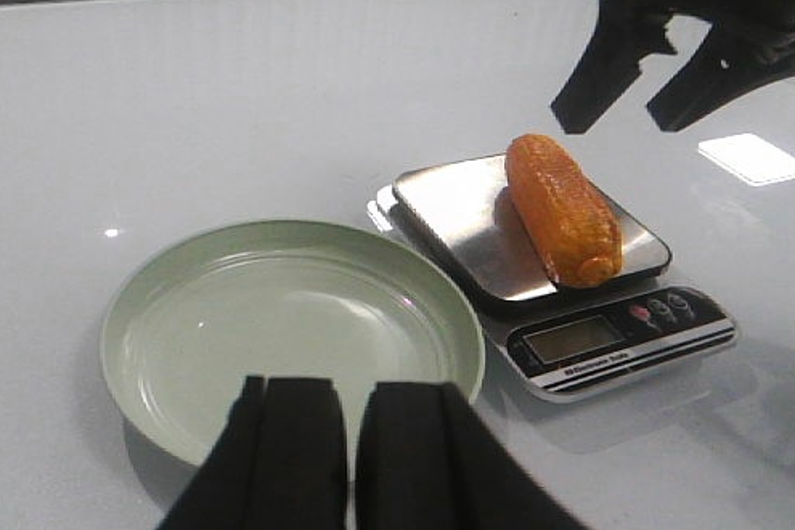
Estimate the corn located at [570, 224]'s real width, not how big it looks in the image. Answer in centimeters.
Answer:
around 4.5 centimeters
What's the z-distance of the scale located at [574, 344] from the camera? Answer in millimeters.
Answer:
around 428 millimeters
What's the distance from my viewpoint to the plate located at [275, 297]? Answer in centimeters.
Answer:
around 46.0 centimeters
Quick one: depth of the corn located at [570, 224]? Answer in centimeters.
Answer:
around 42.9 centimeters
